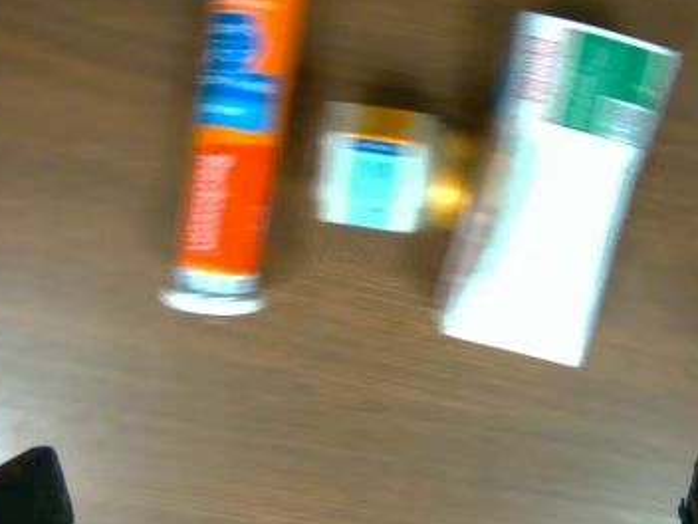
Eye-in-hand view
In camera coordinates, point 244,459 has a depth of 28.4 cm.
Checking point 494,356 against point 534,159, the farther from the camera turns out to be point 494,356.
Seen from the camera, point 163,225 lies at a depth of 26.8 cm.
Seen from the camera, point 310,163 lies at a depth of 26.1 cm.
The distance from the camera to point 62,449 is 28.7 cm.
